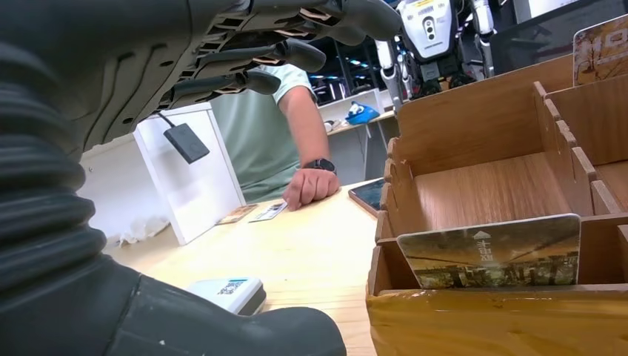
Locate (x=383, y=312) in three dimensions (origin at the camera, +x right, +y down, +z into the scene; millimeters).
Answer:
(30, 56, 137)

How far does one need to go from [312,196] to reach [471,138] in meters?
0.38

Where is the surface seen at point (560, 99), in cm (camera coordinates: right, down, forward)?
(15.1, -5.0, 19.3)

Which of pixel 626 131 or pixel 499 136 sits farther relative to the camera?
pixel 499 136

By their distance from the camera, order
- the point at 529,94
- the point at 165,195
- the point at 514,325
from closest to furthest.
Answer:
1. the point at 514,325
2. the point at 529,94
3. the point at 165,195

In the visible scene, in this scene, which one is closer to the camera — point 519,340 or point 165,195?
point 519,340

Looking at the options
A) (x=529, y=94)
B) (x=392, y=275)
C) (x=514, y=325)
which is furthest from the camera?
(x=529, y=94)

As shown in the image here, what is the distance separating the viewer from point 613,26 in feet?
0.55

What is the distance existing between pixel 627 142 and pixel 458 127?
9.5 cm

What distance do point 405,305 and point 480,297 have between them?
2.9 centimetres

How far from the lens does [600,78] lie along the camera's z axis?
186 mm

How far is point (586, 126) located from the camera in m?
0.19

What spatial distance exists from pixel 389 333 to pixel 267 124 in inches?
33.03

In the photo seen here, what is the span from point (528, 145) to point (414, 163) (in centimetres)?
8.1

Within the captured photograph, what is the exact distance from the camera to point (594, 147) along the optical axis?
7.68 inches

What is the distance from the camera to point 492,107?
0.760 ft

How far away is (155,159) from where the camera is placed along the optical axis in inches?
22.07

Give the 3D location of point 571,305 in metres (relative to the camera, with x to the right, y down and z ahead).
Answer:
(0.088, 0.042, 0.108)

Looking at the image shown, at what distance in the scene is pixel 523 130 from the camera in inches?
9.00

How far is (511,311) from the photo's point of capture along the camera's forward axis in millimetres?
116

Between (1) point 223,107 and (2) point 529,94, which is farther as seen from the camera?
(1) point 223,107

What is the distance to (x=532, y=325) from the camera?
115 millimetres

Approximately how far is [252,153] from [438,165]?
2.433 ft
